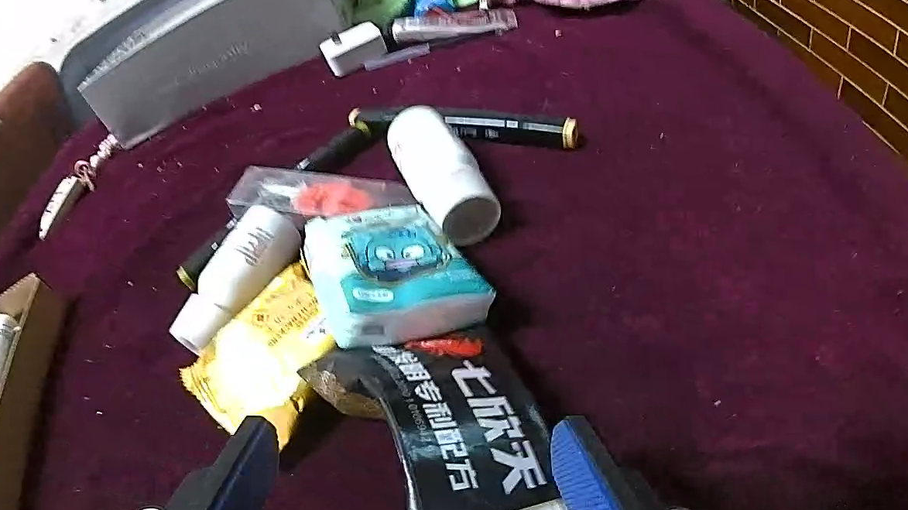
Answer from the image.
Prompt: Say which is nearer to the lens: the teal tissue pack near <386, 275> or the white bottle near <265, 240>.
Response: teal tissue pack

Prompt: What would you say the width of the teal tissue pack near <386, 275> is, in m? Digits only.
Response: 0.06

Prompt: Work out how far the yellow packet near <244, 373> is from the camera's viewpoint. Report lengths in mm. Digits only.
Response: 179

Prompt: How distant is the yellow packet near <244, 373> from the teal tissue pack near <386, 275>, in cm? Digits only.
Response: 7

